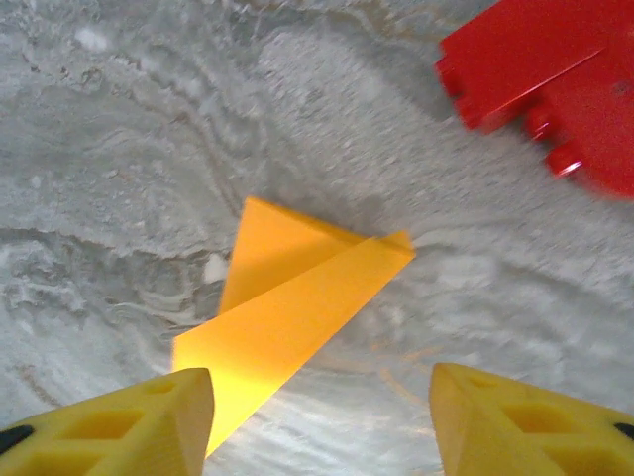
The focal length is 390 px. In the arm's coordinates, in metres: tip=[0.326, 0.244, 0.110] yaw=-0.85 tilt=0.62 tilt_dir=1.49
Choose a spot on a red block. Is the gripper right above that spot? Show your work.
Red block: at (554, 68)
Going straight down, the gripper lands at: (412, 313)
Offset right in the image ≈ 0.055 m
Offset up in the image ≈ 0.086 m
Image right, in the arm's axes = (cos(yaw), sin(yaw)) = (cos(-0.85), sin(-0.85)) = (0.660, -0.751)
Image up, in the arm's axes = (-sin(yaw), cos(yaw)) = (0.751, 0.660)
Move = offset right × image right + offset up × image up = 0.055 × (0.660, -0.751) + 0.086 × (0.751, 0.660) = (0.101, 0.015) m
Goal = tip + move = (0.326, 0.244) + (0.101, 0.015) = (0.427, 0.259) m
Length of the move = √(0.101² + 0.015²) = 0.102 m
Lined up (within 0.02 m)? 0.102 ≥ 0.02, so no
